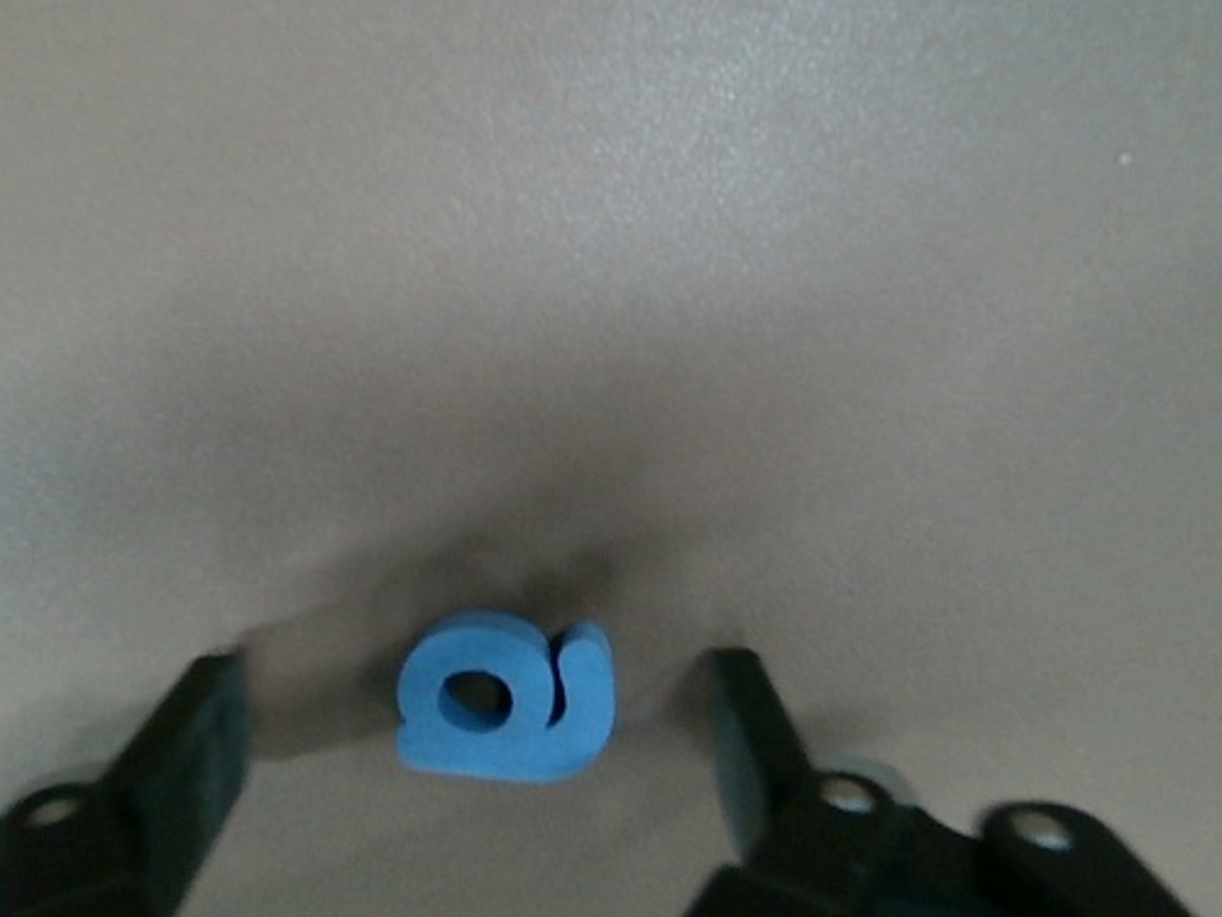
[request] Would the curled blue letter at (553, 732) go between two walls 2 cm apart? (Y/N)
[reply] N.
